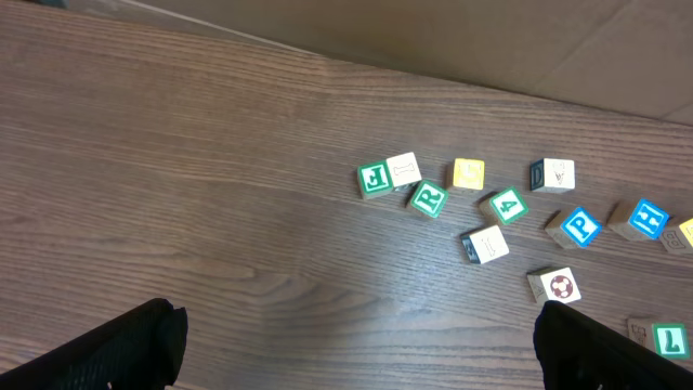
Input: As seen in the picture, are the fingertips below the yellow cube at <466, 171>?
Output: Yes
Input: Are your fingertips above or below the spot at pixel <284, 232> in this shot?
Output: Below
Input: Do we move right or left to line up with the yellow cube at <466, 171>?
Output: Right
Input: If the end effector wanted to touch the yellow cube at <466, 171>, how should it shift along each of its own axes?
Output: 12.0 cm right, 6.3 cm down, 26.0 cm forward
